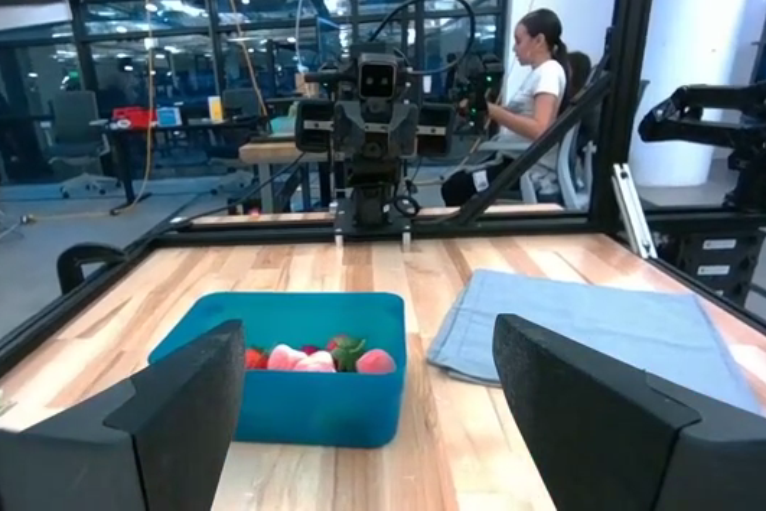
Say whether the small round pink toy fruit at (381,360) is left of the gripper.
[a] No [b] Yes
[a] No
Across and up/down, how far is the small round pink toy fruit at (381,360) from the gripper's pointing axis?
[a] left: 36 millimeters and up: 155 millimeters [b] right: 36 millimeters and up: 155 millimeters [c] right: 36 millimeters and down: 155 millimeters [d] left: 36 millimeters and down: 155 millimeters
[c] right: 36 millimeters and down: 155 millimeters
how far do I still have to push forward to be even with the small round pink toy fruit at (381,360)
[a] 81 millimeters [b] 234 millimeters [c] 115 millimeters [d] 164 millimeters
[b] 234 millimeters
